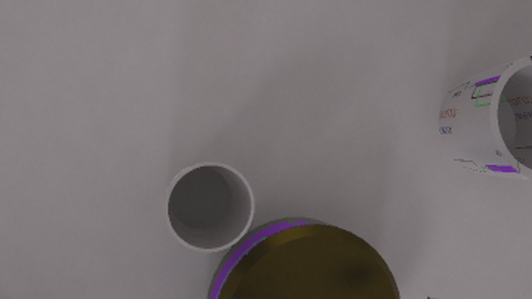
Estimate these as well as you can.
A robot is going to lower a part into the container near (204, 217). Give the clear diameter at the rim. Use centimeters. 3 cm
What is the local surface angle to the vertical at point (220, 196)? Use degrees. 90 deg
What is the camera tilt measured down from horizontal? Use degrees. 77 deg
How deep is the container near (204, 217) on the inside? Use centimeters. 4 cm
